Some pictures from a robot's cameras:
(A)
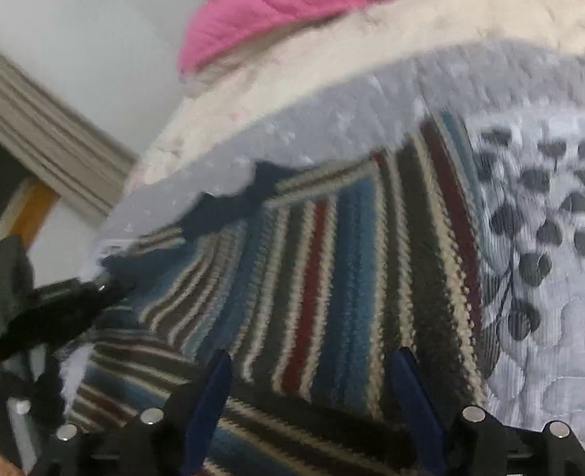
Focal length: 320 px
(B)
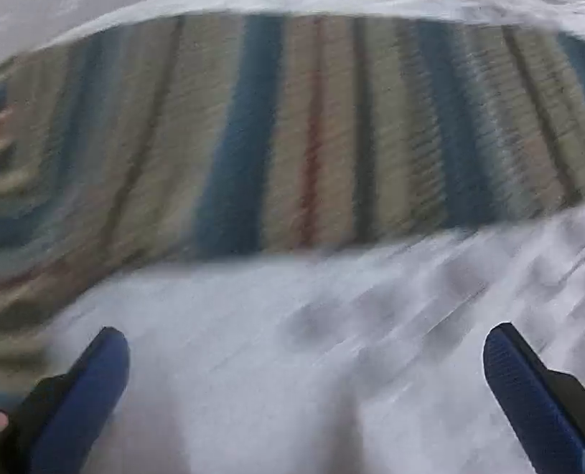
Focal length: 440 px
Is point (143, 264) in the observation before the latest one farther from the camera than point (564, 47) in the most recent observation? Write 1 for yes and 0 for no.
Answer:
1
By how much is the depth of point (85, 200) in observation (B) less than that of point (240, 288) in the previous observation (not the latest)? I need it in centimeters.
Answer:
4.6
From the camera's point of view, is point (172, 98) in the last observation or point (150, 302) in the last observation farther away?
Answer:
point (172, 98) in the last observation
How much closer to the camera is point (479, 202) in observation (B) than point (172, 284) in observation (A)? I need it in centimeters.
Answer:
13.6
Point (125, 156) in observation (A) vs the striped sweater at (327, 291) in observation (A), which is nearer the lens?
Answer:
striped sweater at (327, 291) in observation (A)
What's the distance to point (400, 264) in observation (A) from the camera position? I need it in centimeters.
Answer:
15.7
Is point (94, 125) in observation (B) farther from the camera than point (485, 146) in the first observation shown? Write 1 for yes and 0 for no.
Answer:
1
